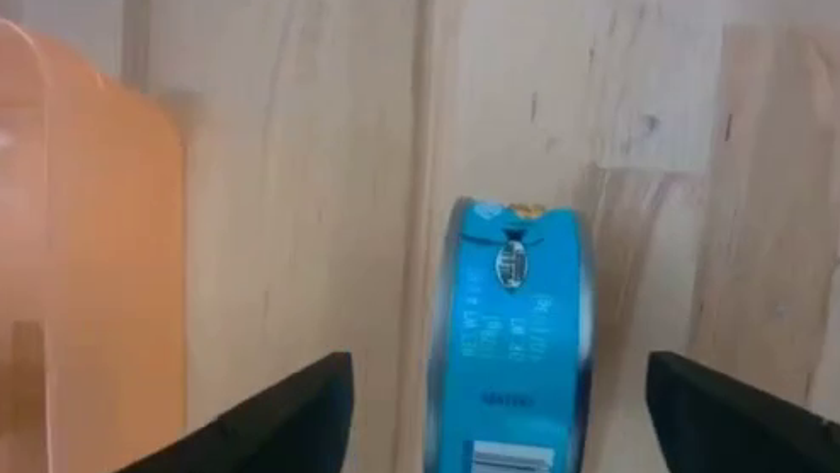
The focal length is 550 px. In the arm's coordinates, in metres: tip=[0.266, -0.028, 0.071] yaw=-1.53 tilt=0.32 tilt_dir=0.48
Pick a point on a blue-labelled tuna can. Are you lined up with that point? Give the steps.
Blue-labelled tuna can: pixel (514, 302)
Going straight down, the gripper lands at: (505, 369)
Offset right in the picture ≈ 0.002 m
Offset up in the picture ≈ 0.014 m
Picture right, in the arm's axes = (cos(yaw), sin(yaw)) = (cos(-1.53), sin(-1.53)) = (0.041, -0.999)
Picture up, in the arm's axes = (-sin(yaw), cos(yaw)) = (0.999, 0.041)
Move = offset right · picture right + offset up · picture up = 0.002 · (0.041, -0.999) + 0.014 · (0.999, 0.041) = (0.014, -0.001) m
Target = tip + move = (0.266, -0.028) + (0.014, -0.001) = (0.280, -0.029) m
Distance to move = √(0.014² + (-0.001)²) = 0.014 m
Lined up (within 0.02 m)? 0.014 < 0.02, so yes
